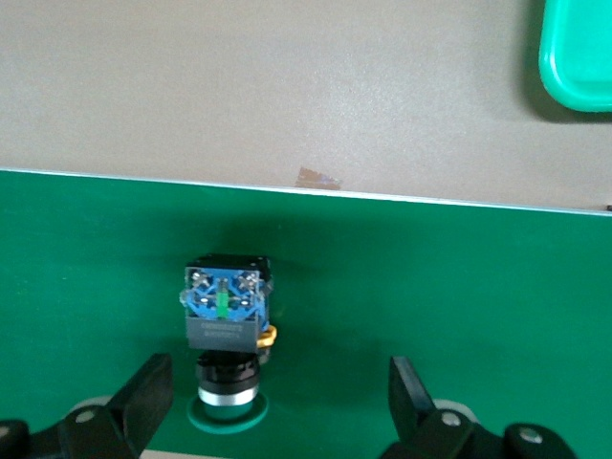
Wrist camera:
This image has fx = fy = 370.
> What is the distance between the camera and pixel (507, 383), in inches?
7.3 in.
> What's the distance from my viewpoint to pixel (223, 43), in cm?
23.7 cm.
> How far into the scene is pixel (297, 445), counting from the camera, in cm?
19.6 cm.
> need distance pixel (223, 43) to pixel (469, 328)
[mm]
223 mm.
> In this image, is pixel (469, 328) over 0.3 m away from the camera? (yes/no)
No.
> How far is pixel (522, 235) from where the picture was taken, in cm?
17.4 cm.
